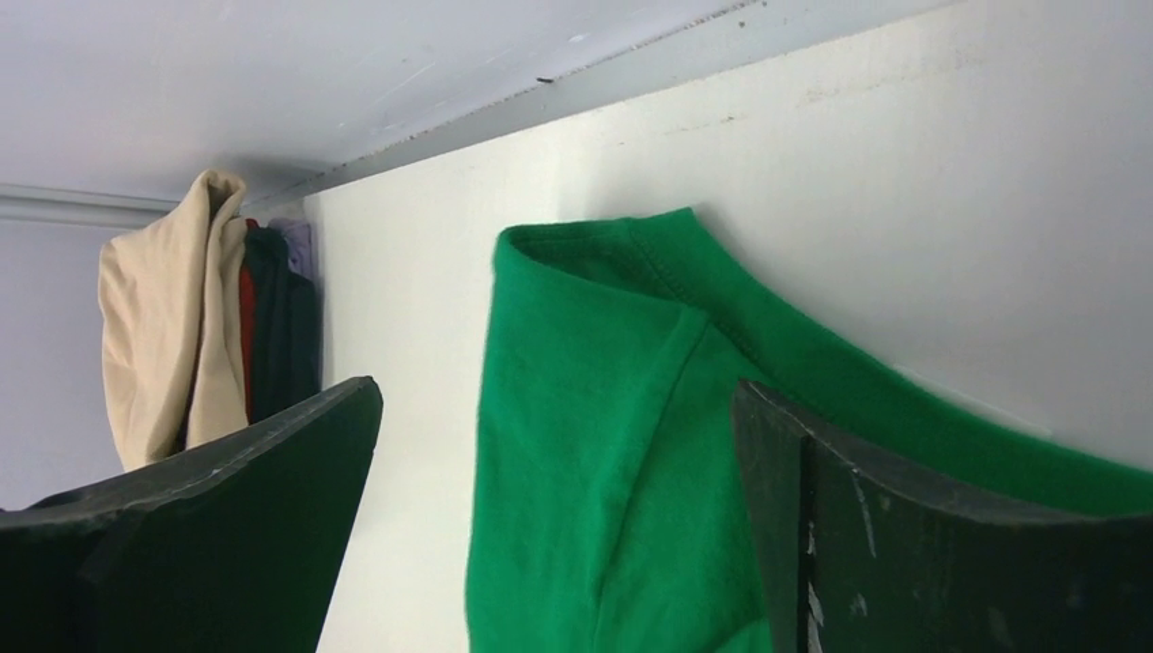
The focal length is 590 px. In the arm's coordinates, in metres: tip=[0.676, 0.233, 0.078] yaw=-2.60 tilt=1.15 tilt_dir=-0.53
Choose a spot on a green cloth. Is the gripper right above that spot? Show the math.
Green cloth: at (634, 320)
Spot straight below the gripper: (632, 388)
Error right in the picture ≈ 0.003 m
Error up in the picture ≈ 0.020 m
Picture right, in the arm's axes = (cos(yaw), sin(yaw)) = (cos(-2.60), sin(-2.60)) = (-0.857, -0.516)
Picture up, in the arm's axes = (-sin(yaw), cos(yaw)) = (0.516, -0.857)
Move = error right · picture right + error up · picture up = 0.003 · (-0.857, -0.516) + 0.020 · (0.516, -0.857) = (0.008, -0.019) m
New position = tip + move = (0.676, 0.233) + (0.008, -0.019) = (0.684, 0.214) m
Distance to move = √(0.008² + (-0.019)²) = 0.021 m
Lined up (within 0.02 m)? 0.021 ≥ 0.02, so no
